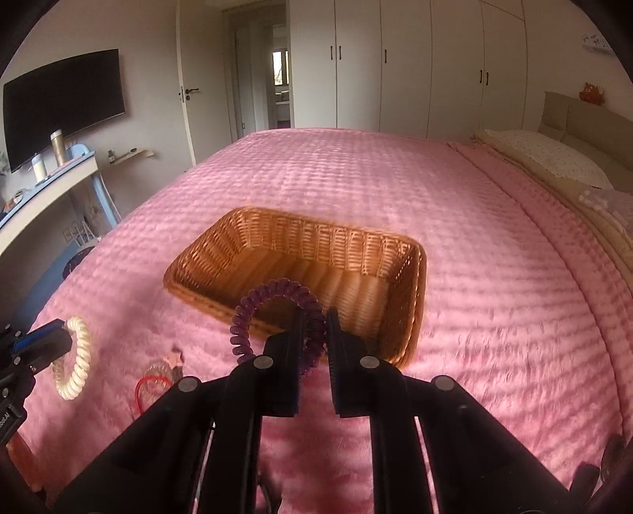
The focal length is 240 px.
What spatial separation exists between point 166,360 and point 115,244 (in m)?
0.364

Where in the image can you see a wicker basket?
(277, 245)

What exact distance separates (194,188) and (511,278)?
773 millimetres

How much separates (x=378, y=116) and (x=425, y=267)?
1.878 meters

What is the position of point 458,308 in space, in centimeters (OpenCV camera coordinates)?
(19.1, 7.0, 28.1)

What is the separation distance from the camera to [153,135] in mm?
1469

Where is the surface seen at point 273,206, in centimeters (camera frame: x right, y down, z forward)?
(-8.7, -10.5, 49.5)

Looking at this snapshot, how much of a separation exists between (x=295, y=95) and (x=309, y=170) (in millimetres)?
1491

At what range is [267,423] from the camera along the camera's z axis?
18.5cm

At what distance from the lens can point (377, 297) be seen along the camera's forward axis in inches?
11.75

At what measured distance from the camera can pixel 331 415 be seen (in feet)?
0.633

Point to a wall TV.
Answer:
[63, 102]

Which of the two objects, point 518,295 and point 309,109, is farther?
point 309,109

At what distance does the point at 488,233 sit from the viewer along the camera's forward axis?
0.420 metres

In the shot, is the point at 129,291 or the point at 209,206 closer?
the point at 129,291

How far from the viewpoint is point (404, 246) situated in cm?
30.1

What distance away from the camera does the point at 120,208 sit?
52.32 inches

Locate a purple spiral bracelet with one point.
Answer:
(273, 292)

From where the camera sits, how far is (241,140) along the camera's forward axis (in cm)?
107.1

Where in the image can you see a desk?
(47, 186)

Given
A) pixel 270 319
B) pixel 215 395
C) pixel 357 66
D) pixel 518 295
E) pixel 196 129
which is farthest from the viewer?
pixel 196 129

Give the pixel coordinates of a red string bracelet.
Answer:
[152, 385]
